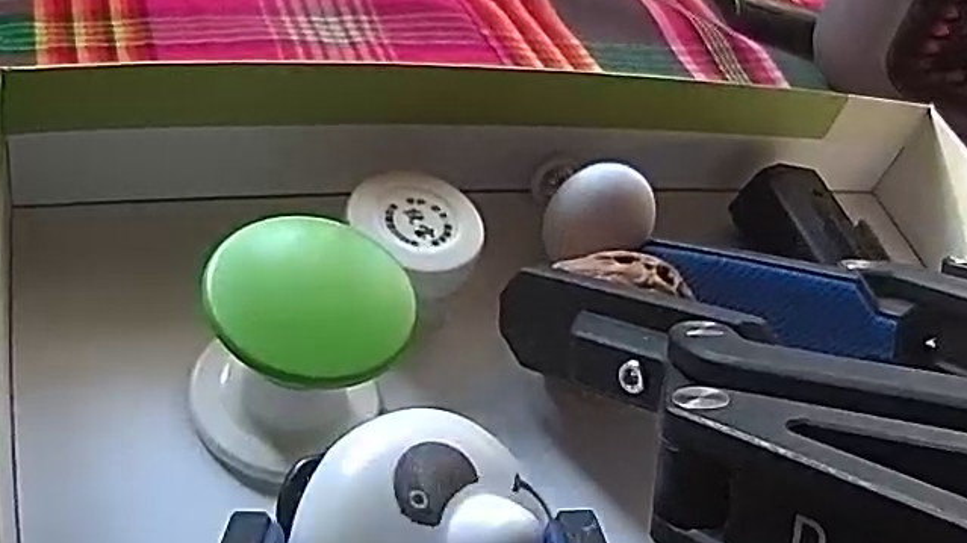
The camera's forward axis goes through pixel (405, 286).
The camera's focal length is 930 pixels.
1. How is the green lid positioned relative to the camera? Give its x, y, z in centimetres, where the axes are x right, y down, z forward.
(-1.5, 0.0, 13.9)
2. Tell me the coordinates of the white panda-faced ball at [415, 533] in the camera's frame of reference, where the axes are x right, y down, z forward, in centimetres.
(0.1, 3.0, 11.7)
